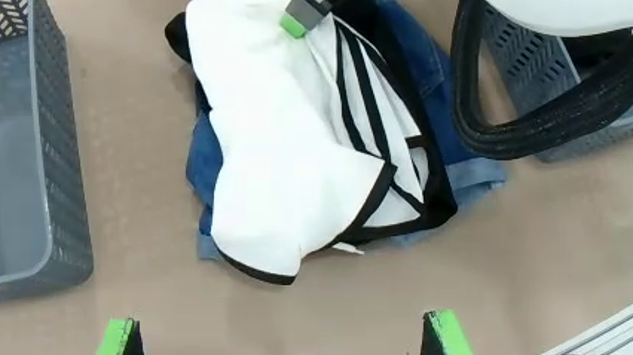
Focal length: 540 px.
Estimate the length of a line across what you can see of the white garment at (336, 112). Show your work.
Real span ≈ 15.9 cm
Endpoints: (215, 127), (404, 104)
Apparent span = √((404 − 215)² + (127 − 104)²) = 190 px
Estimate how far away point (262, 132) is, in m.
0.41
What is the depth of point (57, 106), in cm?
45.7
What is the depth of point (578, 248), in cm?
47.5
